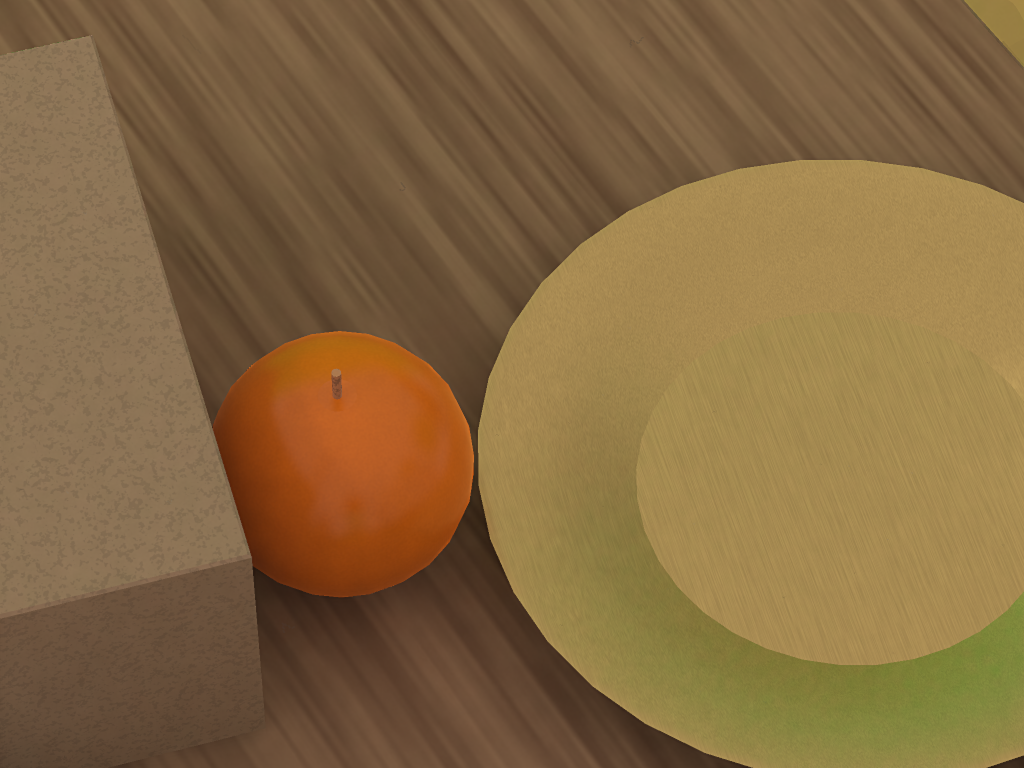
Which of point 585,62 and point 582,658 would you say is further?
point 585,62

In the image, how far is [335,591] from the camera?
3.532 feet

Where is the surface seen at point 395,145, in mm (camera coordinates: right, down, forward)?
(-33, -68, 1189)

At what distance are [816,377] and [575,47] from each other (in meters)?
0.14

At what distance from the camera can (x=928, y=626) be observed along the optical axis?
3.591ft

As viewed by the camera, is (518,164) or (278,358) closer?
(278,358)

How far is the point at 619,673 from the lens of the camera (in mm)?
1072

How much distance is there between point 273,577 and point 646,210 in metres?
0.16

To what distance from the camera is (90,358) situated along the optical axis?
104.2cm

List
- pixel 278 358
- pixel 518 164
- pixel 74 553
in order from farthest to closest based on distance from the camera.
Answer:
pixel 518 164
pixel 278 358
pixel 74 553

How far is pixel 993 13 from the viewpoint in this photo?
2273 millimetres

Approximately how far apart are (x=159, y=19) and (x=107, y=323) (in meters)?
0.19

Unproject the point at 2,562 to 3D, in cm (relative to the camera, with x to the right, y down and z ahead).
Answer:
(-12.4, 4.3, 100.8)

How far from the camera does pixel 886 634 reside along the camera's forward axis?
3.586 ft

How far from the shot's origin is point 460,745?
3.536 feet

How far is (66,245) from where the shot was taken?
1.06 m

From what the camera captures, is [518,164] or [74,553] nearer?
[74,553]

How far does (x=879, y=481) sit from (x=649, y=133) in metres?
0.14

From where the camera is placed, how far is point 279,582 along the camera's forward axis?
1.08m

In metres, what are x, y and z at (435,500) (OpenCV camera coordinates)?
(-0.020, 0.030, 1.066)

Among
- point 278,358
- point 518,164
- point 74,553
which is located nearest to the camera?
point 74,553

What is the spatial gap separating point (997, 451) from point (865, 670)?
0.262 ft

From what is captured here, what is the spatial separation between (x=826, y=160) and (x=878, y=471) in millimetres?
97
